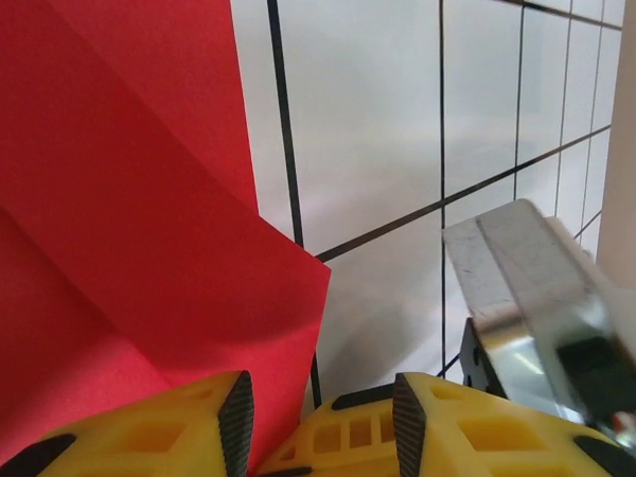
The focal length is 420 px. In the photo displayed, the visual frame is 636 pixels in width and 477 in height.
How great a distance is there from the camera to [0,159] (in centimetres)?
8.1

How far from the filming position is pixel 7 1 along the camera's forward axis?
0.255 feet

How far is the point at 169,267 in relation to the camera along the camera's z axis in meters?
0.109

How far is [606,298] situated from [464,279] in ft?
0.089

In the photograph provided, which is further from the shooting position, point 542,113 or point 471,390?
point 542,113

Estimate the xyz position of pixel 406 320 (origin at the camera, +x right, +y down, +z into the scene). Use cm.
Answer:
(4.3, 4.0, 20.4)

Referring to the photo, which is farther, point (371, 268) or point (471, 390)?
point (371, 268)

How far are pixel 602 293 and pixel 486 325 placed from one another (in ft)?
0.070

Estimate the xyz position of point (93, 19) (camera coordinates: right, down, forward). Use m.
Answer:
(-0.048, -0.047, 0.089)

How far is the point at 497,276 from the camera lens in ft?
0.297

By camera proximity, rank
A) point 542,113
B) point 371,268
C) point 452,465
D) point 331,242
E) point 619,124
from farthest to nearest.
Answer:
point 619,124, point 542,113, point 371,268, point 331,242, point 452,465

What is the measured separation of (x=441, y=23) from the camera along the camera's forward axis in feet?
0.615

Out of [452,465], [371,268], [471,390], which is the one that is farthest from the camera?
[371,268]

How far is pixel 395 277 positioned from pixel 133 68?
0.446 feet

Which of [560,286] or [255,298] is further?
[255,298]

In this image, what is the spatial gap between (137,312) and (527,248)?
9.4 centimetres

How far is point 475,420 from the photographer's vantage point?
69mm

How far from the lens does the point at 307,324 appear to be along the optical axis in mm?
145

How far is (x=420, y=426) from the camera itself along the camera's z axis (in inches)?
2.85

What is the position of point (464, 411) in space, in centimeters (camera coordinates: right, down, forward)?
(2.5, 2.9, 7.1)

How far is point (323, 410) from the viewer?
0.501 feet

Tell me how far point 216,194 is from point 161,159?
1.8 cm
